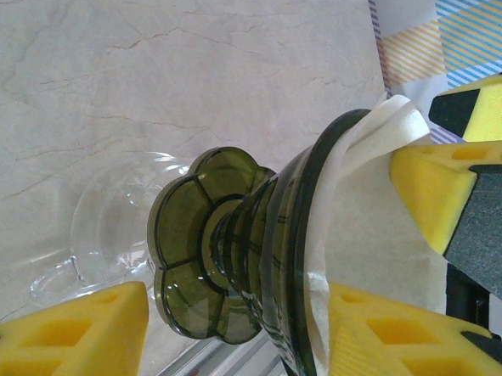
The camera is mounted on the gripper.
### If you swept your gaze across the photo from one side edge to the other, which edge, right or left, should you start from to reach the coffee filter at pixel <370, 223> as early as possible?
right

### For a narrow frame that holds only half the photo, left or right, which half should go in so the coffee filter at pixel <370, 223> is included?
right

